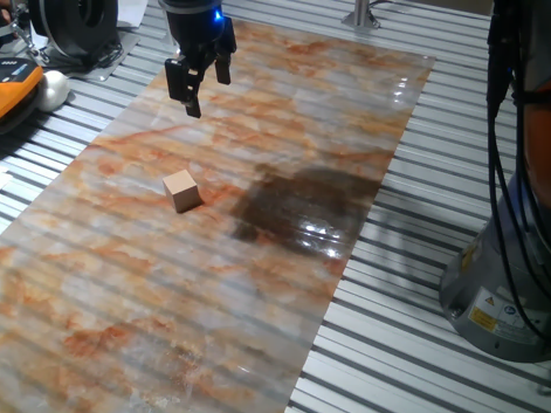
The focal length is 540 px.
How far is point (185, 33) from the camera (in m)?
0.715
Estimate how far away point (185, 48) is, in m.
0.732
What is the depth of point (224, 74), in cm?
84.6
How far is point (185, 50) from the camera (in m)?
0.735
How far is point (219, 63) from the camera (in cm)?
83.5
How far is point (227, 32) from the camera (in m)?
0.799
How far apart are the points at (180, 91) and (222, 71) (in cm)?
11.1
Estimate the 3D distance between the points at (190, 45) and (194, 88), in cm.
6.3
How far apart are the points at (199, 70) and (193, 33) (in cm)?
5.8
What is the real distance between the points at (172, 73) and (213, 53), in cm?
8.3
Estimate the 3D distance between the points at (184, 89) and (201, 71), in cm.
4.0
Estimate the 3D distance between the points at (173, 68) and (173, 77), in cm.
1.5
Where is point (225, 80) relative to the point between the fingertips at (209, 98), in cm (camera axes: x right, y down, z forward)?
2.2, -3.4, 1.9
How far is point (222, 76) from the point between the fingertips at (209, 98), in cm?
4.6
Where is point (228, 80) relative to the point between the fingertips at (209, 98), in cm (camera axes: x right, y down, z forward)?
2.8, -3.3, 1.6
